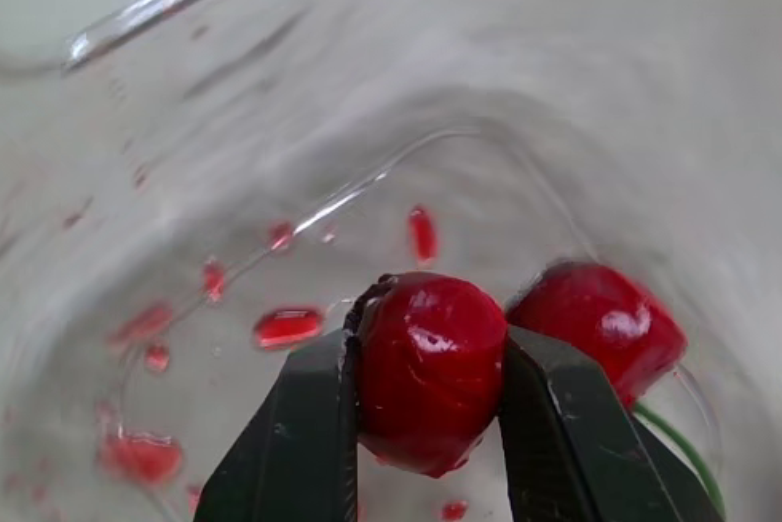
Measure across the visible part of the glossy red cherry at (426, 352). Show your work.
Actual size ≈ 2.9 cm
Edge pixels: (414, 469), (435, 274)
Apparent size = √((435 - 414)² + (469 - 274)²) = 196 px
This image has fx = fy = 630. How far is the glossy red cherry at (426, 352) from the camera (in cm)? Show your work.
Distance from the camera = focal length · actual size / apparent size = 630 · 2.9 / 196 = 9.3 cm
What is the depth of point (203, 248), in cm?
11.9
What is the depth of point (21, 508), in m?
0.109
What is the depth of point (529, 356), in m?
0.081
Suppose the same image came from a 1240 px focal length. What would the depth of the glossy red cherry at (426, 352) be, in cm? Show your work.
Distance from the camera = focal length · actual size / apparent size = 1240 · 2.9 / 196 = 18.3 cm
